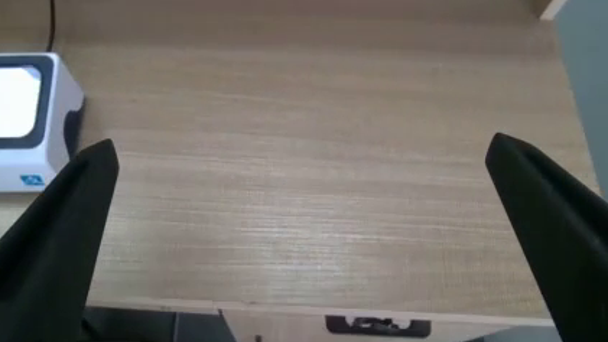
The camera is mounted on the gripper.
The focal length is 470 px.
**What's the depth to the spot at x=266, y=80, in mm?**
478 mm.

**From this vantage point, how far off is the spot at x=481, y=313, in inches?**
15.8 in.

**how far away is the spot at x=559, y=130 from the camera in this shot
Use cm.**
48.7 cm.

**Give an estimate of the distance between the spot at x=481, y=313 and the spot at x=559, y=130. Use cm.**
20.8 cm.

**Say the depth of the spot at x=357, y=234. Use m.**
0.415 m.

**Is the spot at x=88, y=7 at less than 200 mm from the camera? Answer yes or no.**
No.

